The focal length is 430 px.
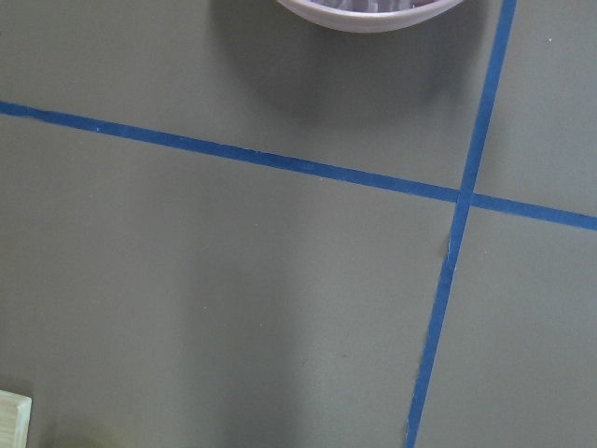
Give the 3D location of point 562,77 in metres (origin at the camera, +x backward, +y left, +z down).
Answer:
(-0.319, -0.194, -0.108)

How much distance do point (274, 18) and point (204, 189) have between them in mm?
141

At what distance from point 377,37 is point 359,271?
0.583 feet

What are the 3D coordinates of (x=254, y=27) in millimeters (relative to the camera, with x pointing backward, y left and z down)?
(-329, 35, -149)

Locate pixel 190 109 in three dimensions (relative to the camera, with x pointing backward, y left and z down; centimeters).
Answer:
(-33.6, 8.5, -8.8)

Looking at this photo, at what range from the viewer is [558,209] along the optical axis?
325mm

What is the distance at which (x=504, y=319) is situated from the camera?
33.2cm

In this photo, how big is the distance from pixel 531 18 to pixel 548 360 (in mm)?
259

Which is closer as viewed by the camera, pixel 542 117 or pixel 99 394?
pixel 542 117

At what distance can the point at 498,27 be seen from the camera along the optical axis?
0.319 metres

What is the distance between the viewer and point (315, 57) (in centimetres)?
32.8

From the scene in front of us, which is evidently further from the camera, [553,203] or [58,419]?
[58,419]

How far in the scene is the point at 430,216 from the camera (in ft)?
1.085

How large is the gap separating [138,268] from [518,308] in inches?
11.77

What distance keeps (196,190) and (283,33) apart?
0.453ft

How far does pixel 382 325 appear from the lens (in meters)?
0.338

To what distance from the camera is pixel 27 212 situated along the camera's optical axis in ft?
1.144

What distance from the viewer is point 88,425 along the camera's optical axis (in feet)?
1.172

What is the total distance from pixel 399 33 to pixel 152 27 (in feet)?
0.621

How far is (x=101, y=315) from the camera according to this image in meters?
0.351

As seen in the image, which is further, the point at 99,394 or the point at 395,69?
the point at 99,394
